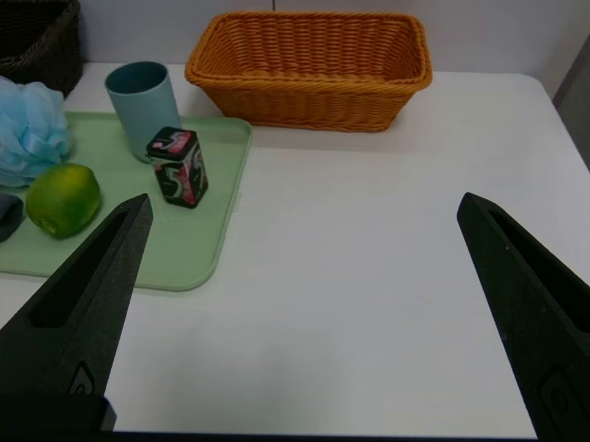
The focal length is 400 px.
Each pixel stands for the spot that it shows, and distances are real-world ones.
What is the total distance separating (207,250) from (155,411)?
0.514 feet

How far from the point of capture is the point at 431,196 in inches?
17.84

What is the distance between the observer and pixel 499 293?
3.87 inches

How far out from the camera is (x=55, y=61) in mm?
545

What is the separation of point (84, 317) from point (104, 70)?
697mm

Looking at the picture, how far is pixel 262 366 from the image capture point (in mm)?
327

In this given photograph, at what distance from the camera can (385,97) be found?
462mm

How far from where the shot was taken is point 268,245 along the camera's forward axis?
409 mm

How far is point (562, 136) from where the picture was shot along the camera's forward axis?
1.703 ft

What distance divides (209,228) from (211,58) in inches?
9.76

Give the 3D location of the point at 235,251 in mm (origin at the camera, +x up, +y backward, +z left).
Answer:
(-31, -404, 62)

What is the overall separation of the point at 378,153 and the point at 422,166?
5.4 cm

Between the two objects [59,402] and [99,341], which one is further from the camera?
[99,341]

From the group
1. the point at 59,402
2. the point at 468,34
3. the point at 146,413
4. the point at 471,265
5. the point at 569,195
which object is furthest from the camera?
the point at 468,34

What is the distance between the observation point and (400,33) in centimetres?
56.3

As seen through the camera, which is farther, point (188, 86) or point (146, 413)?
point (188, 86)

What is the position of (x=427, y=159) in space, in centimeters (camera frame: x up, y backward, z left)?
(7.4, -49.2, -15.9)

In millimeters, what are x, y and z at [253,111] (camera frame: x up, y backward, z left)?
(143, -517, 55)

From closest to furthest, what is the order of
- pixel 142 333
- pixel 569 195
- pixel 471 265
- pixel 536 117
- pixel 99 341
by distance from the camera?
pixel 99 341 → pixel 142 333 → pixel 471 265 → pixel 569 195 → pixel 536 117

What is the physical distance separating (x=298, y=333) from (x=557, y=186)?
339mm

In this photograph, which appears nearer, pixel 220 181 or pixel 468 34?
pixel 220 181

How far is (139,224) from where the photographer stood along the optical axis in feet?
0.337

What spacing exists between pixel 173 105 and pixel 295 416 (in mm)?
348
